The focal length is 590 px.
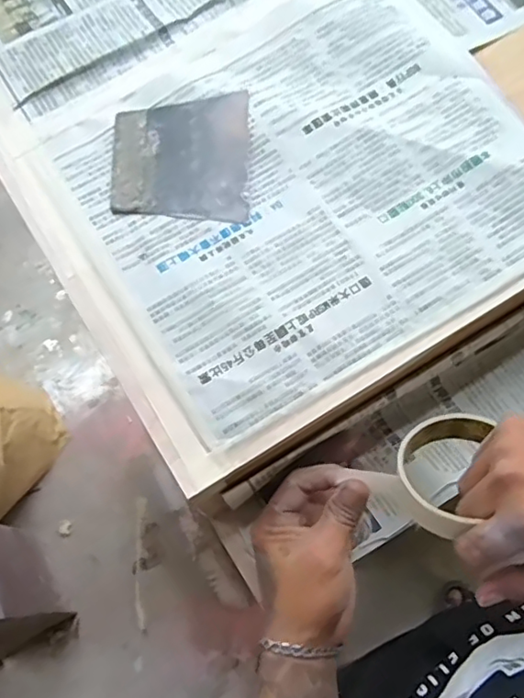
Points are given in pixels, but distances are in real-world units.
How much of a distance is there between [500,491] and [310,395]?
0.128m

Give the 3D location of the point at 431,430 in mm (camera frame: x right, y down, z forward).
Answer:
(115, 55, 389)

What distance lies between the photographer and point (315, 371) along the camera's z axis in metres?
0.383

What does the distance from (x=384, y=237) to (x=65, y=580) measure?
1154 mm

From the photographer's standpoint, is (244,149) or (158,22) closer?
(244,149)

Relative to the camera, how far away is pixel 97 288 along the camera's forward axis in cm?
42.1

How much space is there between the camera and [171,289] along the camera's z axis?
1.362 feet

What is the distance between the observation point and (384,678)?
0.440 m

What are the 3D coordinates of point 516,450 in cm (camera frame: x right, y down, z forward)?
(14.4, 5.7, 32.3)

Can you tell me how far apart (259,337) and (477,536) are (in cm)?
18.4

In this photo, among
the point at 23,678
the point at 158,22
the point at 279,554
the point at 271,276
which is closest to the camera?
the point at 279,554

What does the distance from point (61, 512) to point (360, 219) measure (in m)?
1.142

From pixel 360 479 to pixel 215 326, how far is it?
0.460 ft

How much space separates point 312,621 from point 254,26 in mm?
447

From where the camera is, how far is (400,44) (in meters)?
0.476

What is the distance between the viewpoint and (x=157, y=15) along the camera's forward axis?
0.519 m

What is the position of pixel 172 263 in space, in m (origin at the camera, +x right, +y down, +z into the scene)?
(-0.061, -0.059, 0.422)

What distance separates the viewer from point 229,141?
0.457 m

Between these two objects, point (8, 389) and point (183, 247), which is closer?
point (183, 247)

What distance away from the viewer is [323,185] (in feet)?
1.442

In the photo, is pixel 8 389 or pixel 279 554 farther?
pixel 8 389

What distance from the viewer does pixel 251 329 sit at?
39.8 centimetres

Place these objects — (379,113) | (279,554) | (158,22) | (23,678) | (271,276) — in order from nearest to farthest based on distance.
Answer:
(279,554), (271,276), (379,113), (158,22), (23,678)
